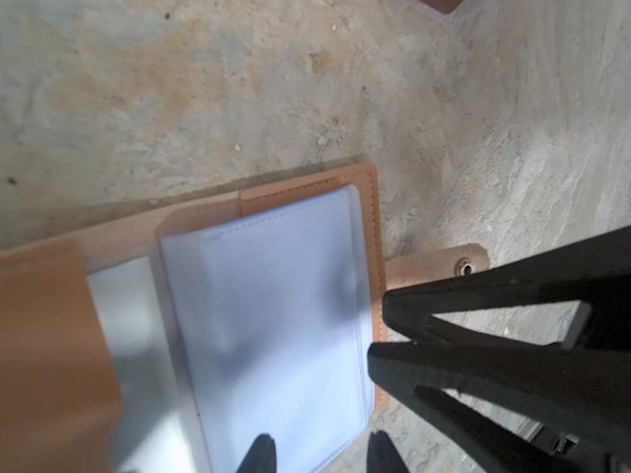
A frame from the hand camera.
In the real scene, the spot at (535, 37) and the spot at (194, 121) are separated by 8.3 inches, point to point.
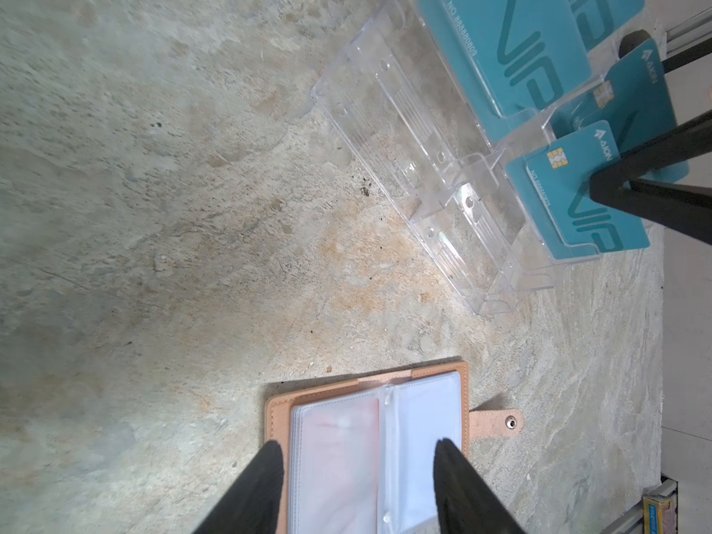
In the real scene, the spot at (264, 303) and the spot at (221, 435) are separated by 2.6 inches, point to point.
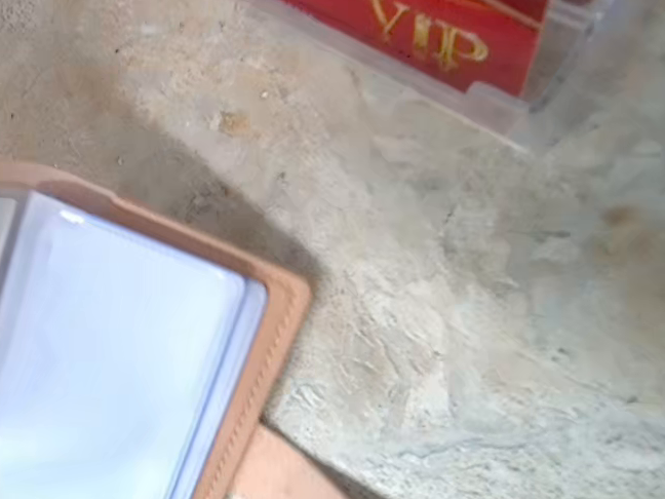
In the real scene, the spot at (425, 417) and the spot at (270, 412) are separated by 1.6 inches, point to point.
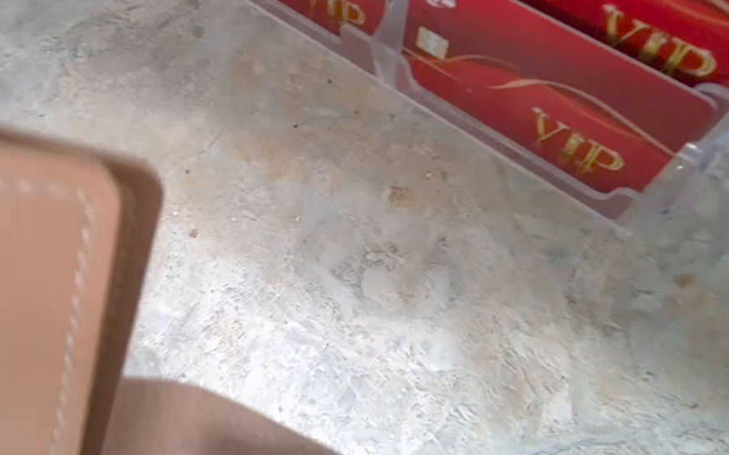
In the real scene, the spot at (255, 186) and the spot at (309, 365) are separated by 2.8 inches, point to point.
